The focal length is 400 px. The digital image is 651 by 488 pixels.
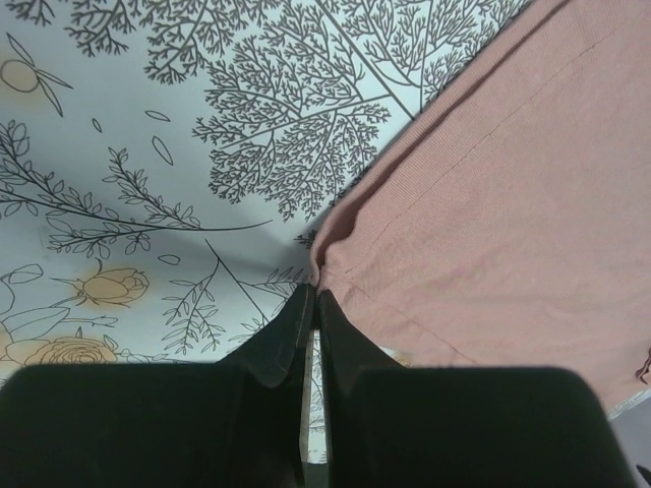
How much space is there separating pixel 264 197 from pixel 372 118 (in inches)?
1.63

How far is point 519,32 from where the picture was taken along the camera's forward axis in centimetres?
11.7

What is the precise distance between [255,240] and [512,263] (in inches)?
5.17

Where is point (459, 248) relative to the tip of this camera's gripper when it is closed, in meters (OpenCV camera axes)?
(0.062, -0.018, 0.022)

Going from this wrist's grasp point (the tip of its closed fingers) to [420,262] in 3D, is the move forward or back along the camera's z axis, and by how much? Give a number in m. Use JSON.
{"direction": "forward", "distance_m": 0.019}

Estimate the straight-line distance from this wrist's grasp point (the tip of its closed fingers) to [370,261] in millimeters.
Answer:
27

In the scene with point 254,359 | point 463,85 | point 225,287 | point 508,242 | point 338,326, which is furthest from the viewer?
point 508,242

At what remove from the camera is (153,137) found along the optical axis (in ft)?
0.338

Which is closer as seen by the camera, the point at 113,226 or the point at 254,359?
the point at 254,359

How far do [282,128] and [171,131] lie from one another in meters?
0.030

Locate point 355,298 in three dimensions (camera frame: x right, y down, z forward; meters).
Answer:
(0.016, 0.021, 0.169)

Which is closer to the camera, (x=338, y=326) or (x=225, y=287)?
(x=338, y=326)

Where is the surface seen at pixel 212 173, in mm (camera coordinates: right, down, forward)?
(-30, -22, 115)

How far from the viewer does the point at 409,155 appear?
0.133 meters

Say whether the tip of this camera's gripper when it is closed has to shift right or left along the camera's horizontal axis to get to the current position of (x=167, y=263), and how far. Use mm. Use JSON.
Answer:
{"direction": "left", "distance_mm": 48}

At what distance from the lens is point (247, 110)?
0.107 metres

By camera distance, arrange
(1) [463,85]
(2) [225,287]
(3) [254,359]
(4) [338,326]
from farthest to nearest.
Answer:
(2) [225,287]
(1) [463,85]
(4) [338,326]
(3) [254,359]

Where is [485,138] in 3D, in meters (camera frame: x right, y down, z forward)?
(0.059, -0.038, 0.138)

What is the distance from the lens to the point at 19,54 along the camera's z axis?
82mm

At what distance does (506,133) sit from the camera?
0.139m

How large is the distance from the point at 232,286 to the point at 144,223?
42 millimetres

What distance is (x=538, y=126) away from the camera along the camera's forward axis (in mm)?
142

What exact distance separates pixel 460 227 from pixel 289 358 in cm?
10.8

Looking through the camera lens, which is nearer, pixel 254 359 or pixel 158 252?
pixel 254 359

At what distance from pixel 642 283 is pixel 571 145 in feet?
0.572

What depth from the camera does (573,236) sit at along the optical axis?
0.653ft

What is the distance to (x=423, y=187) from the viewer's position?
14.3cm
